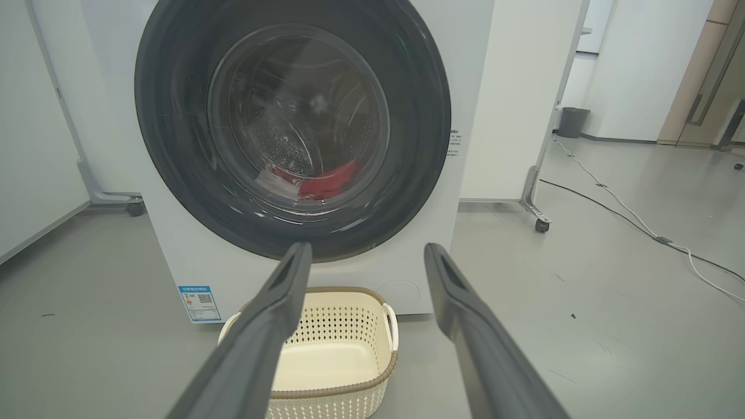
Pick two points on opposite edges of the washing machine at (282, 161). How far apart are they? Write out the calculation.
Physical size ≈ 57.8 cm
Edge pixels: (130, 161), (464, 161)
Apparent size = 464 - 130 = 334 px
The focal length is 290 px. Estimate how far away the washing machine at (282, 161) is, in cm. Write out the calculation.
Distance from the camera = focal length · physical size / apparent size = 290 · 57.8 / 334 = 50.2 cm
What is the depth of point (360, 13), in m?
0.38
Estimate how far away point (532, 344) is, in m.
0.68
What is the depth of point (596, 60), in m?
2.80
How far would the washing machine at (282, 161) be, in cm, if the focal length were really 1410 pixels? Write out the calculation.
Distance from the camera = focal length · physical size / apparent size = 1410 · 57.8 / 334 = 244.0 cm
